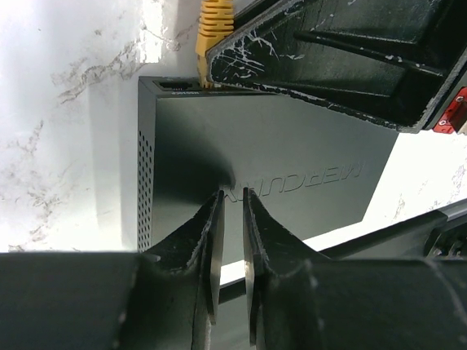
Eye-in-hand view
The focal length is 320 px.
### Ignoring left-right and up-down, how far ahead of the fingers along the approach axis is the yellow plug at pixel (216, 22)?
roughly 3 cm

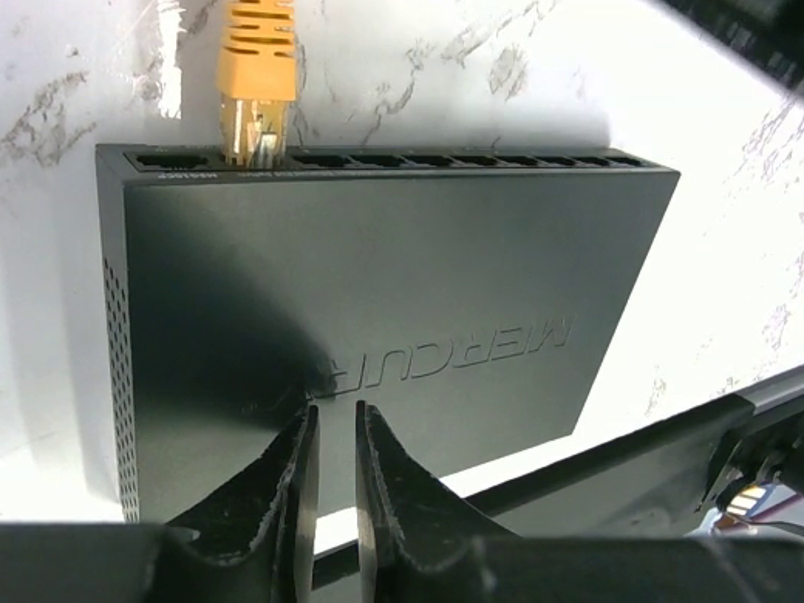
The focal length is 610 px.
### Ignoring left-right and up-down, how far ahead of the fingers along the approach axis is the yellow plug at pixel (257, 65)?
roughly 3 cm

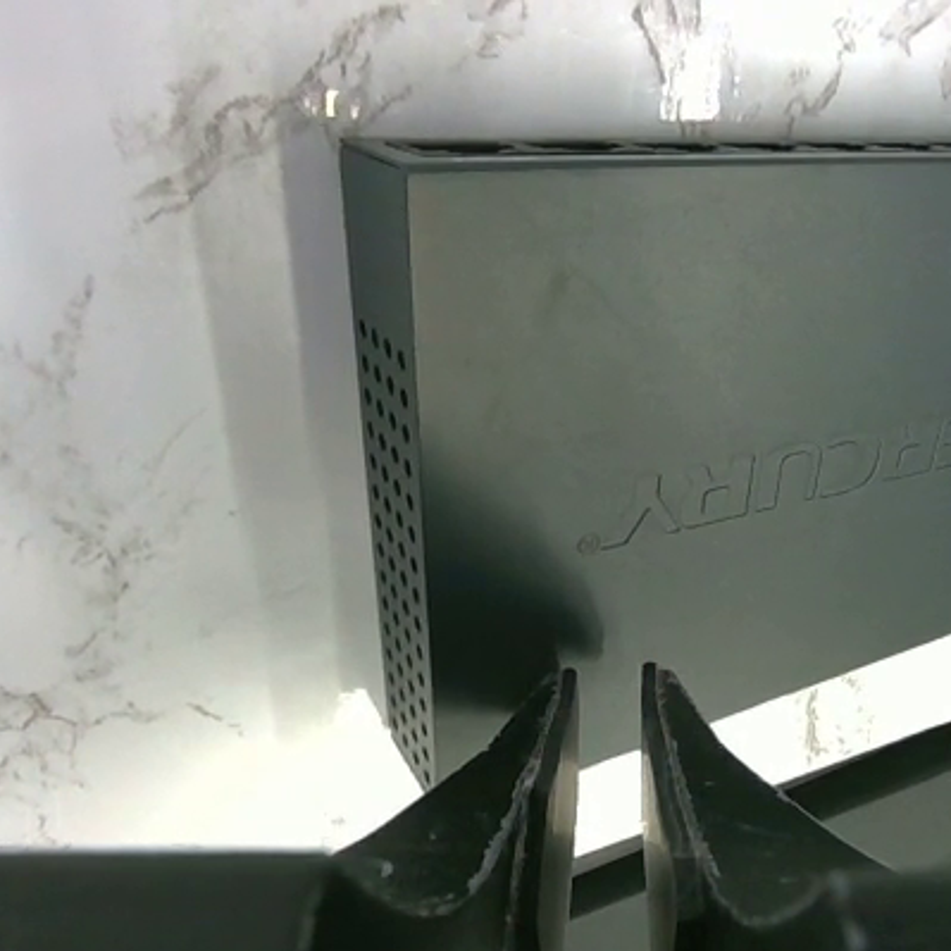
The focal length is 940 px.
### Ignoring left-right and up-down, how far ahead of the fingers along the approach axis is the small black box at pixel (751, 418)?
roughly 3 cm

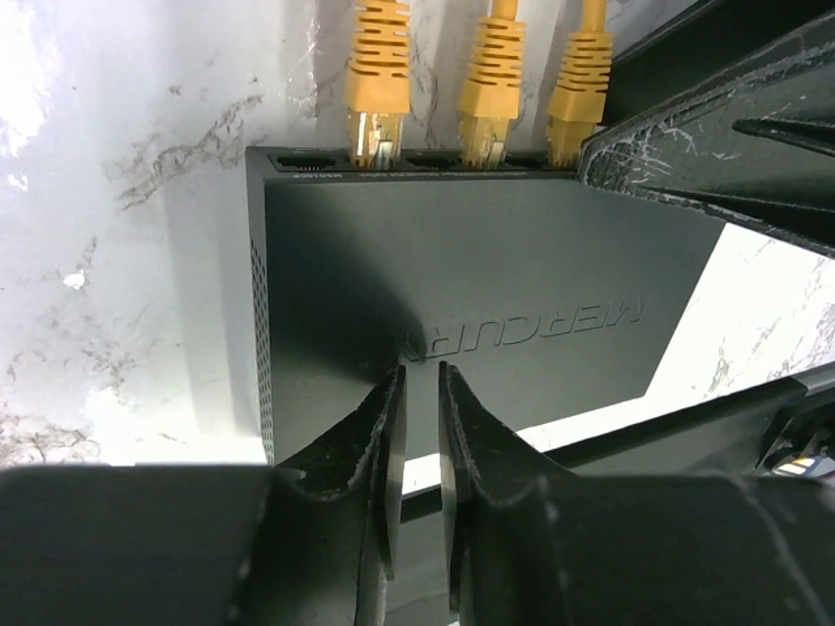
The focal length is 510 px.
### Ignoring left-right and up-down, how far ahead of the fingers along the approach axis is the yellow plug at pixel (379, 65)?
roughly 3 cm

